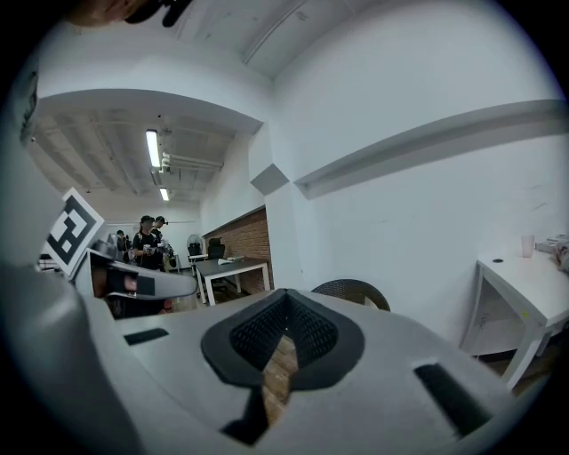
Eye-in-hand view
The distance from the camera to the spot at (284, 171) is 107.1 cm.
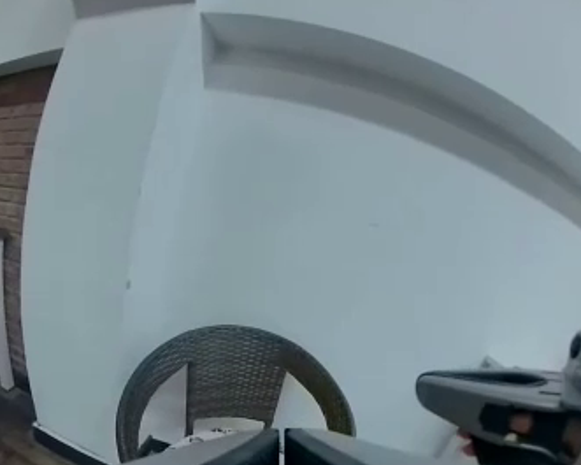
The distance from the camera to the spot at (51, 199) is 58.2 cm.
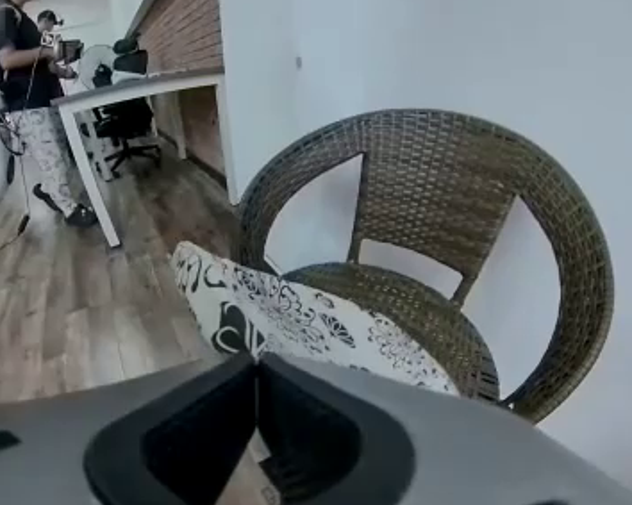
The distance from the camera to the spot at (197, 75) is 96.6 cm.
